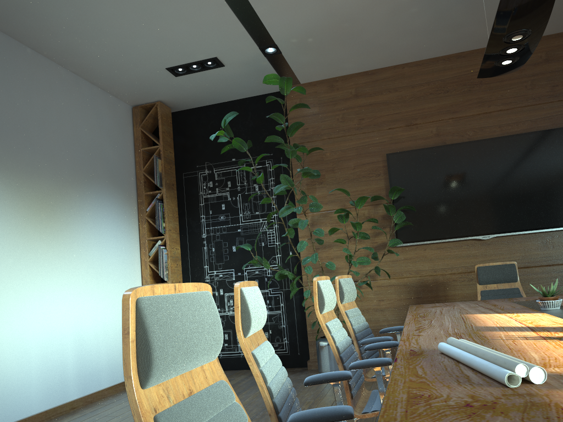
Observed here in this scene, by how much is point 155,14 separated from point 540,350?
4.34 m

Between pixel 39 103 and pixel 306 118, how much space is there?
3.16m

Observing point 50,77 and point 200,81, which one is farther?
point 200,81

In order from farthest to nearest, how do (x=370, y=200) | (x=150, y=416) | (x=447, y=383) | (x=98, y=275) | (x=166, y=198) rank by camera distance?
(x=166, y=198) → (x=370, y=200) → (x=98, y=275) → (x=447, y=383) → (x=150, y=416)

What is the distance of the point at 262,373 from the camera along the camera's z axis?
5.74 feet

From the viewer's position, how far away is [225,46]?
5300 millimetres

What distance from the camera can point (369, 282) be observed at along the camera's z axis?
233 inches

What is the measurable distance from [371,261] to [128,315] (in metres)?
5.28

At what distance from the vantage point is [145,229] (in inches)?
256

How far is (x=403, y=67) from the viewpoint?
241 inches

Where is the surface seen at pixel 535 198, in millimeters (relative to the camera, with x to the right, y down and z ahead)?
(2887, -403, 5542)

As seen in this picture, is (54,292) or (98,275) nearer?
(54,292)

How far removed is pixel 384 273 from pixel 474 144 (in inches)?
73.4

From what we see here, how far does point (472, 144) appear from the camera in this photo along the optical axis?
5.77m

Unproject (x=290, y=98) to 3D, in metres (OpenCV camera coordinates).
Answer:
(0.11, -1.80, 6.51)

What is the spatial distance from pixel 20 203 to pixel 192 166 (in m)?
2.69

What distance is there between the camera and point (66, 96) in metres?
5.45

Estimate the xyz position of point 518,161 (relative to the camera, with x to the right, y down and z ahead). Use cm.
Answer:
(273, -83, 562)

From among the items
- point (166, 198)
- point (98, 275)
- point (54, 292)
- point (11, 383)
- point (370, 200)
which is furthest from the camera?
point (166, 198)

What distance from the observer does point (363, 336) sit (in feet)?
11.8

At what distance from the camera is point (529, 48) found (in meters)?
3.29

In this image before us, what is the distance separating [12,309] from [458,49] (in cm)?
560
